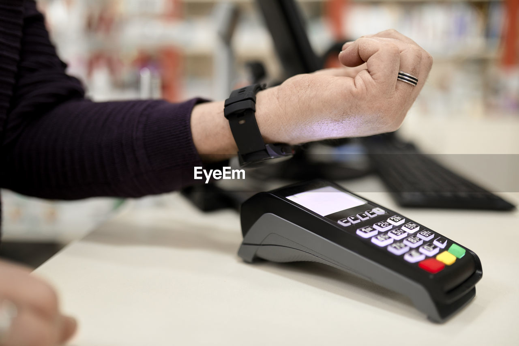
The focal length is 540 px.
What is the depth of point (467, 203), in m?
0.55
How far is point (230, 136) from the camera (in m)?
0.44
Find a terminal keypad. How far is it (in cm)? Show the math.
Location: (404, 239)
Endpoints: (342, 218), (457, 259)
Size in pixels = √((457 - 342)² + (259 - 218)²) = 122 px
Physical size ≈ 8.5 cm
Distance from the camera = focal length × physical size / size in pixels = 540 × 8.5 / 122 = 37.6 cm
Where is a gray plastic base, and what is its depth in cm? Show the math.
Location: (315, 247)
Endpoints: (250, 230), (460, 307)
Size in pixels = √((460 - 250)² + (307 - 230)²) = 224 px
Physical size ≈ 16.0 cm
Distance from the camera = focal length × physical size / size in pixels = 540 × 16.0 / 224 = 38.6 cm
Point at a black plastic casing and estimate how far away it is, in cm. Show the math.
Location: (352, 251)
Endpoints: (242, 211), (475, 294)
Size in pixels = √((475 - 242)² + (294 - 211)²) = 247 px
Physical size ≈ 17.1 cm
Distance from the camera = focal length × physical size / size in pixels = 540 × 17.1 / 247 = 37.4 cm
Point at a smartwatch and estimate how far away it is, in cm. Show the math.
Location: (250, 130)
Endpoints: (234, 90), (265, 162)
Size in pixels = √((265 - 234)² + (162 - 90)²) = 78 px
Physical size ≈ 6.1 cm
Distance from the camera = focal length × physical size / size in pixels = 540 × 6.1 / 78 = 42.2 cm
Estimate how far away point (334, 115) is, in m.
0.40
